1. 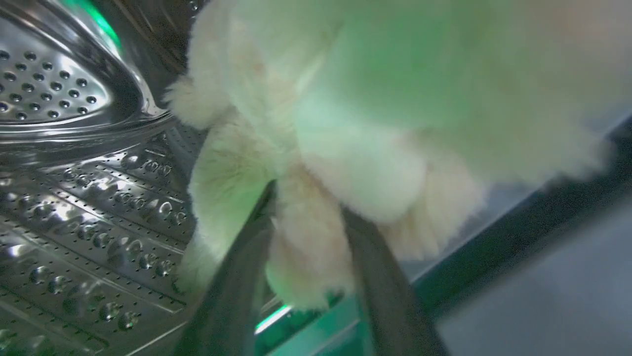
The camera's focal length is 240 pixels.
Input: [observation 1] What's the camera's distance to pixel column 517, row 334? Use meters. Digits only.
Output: 0.068
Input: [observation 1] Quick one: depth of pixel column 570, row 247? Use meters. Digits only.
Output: 0.064
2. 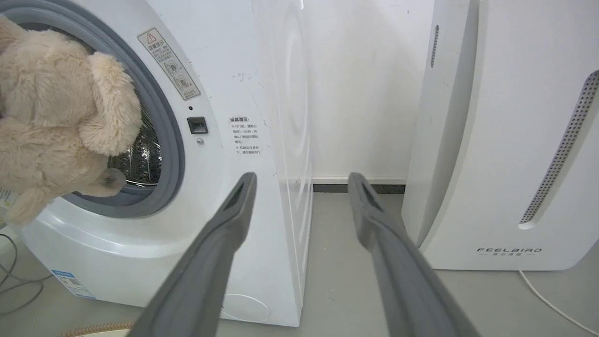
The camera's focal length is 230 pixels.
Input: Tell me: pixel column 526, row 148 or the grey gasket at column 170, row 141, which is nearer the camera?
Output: grey gasket at column 170, row 141
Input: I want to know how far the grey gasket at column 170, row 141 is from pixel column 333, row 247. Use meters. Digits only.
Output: 0.561
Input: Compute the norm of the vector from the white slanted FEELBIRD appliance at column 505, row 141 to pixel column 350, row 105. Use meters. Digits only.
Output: 0.431
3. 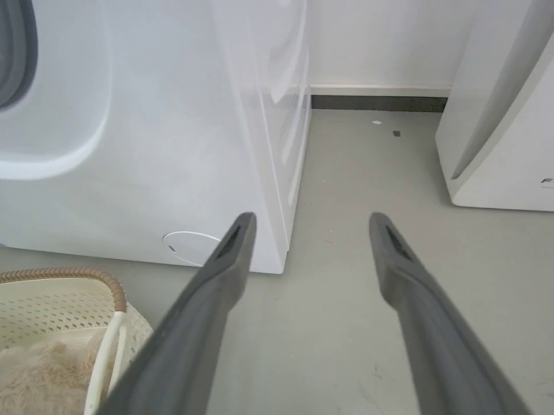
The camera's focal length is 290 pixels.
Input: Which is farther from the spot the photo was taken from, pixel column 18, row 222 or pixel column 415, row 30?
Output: pixel column 415, row 30
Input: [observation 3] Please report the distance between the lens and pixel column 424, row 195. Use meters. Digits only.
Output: 0.554
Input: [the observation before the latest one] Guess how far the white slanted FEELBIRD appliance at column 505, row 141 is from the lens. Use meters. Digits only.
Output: 0.380
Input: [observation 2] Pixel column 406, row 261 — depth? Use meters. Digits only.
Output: 0.068
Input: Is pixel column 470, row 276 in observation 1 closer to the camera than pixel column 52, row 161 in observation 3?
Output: yes
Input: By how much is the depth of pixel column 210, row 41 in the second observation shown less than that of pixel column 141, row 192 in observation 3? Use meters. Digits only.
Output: 0.112
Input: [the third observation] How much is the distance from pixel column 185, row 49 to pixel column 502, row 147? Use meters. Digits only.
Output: 0.431
